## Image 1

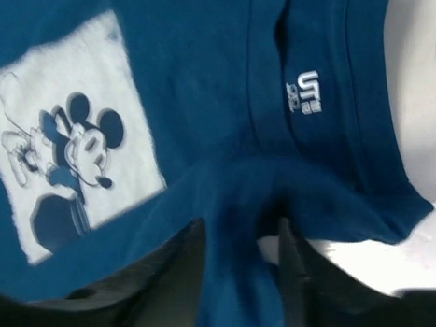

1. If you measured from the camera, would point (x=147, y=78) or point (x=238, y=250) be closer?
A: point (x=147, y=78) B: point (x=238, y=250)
B
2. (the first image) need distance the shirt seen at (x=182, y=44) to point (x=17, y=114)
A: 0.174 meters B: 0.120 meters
A
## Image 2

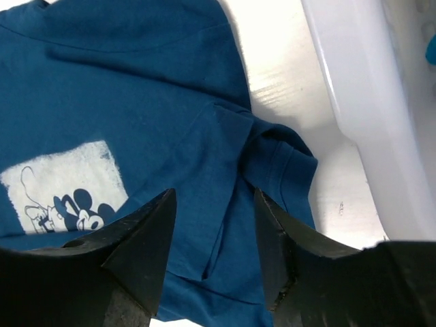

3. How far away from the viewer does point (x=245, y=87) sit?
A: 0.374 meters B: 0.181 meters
B
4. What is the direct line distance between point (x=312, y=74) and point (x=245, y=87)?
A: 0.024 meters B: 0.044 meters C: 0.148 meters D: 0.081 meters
B
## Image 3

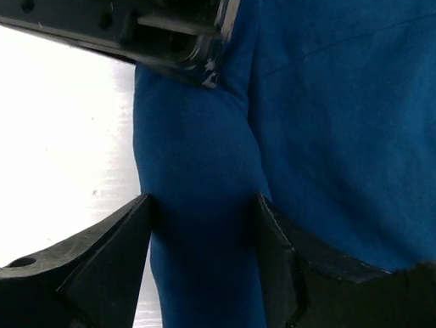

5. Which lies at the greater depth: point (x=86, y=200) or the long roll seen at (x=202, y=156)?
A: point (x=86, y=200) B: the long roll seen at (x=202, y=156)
A
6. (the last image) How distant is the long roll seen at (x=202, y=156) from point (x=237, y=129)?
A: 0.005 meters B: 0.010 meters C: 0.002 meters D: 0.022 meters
D
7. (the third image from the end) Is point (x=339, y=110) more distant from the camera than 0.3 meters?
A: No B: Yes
A
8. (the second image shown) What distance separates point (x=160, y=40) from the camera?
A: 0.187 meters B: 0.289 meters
A
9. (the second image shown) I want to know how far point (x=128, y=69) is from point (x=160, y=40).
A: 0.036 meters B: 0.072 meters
A
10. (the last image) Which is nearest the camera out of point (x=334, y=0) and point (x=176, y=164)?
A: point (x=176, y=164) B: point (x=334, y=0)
A
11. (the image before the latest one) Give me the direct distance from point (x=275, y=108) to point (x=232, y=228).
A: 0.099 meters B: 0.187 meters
A
